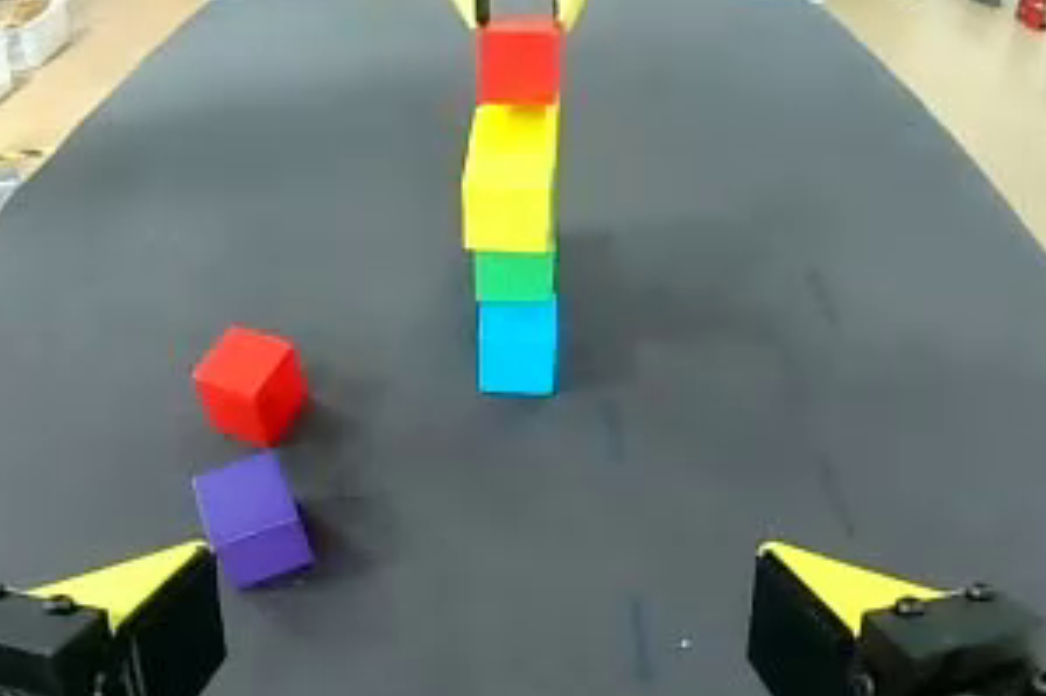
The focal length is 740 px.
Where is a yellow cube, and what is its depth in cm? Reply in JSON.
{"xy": [509, 180], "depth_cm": 25.4}
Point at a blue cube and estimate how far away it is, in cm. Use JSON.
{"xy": [516, 354], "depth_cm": 28.9}
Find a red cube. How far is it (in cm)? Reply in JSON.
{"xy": [253, 389], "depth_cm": 25.4}
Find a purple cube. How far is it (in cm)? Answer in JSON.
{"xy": [253, 522], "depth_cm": 21.0}
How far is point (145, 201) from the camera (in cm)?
41.0
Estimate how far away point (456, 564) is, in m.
0.235
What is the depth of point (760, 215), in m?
0.397
